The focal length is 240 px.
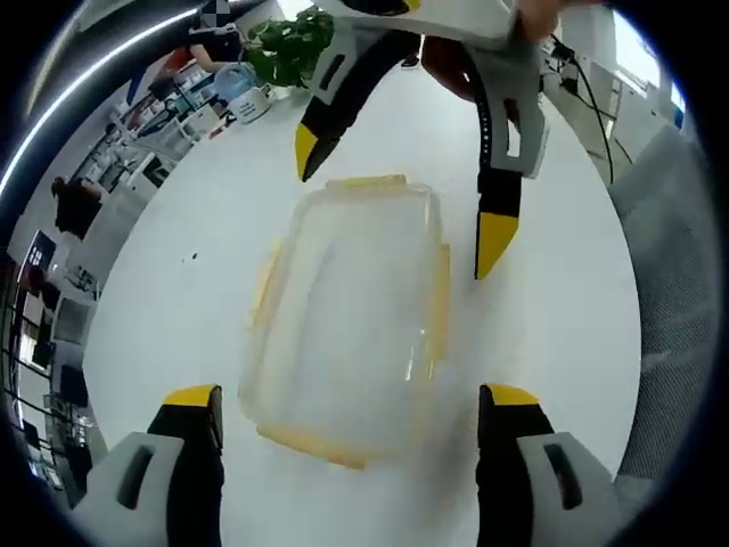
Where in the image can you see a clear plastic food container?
[347, 309]

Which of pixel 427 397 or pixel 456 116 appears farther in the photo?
pixel 456 116

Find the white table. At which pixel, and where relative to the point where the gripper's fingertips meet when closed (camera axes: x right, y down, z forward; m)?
(181,296), offset (-0.260, -0.019, 0.159)

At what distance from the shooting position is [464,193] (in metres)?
0.232

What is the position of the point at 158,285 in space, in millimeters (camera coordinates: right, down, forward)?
(-362, 17, 322)

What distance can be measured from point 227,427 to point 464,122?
0.506 meters

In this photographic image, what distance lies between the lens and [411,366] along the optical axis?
170mm

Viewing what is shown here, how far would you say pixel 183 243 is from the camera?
0.348 metres

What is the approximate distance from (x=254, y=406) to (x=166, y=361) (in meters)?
0.178

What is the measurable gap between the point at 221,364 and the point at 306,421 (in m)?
0.116

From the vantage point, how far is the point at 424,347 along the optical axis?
17.4 centimetres

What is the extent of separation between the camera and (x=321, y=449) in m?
0.154

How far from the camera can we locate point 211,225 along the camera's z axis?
340mm

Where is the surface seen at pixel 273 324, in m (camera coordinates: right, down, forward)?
(-0.083, 0.047, 0.219)

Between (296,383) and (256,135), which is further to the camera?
(256,135)

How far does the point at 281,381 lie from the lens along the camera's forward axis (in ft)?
0.625

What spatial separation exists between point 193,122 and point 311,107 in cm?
297.7

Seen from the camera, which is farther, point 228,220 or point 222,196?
point 222,196

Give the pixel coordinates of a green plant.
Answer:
(286,45)

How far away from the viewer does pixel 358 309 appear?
0.666 ft

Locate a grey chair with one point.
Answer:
(671,284)
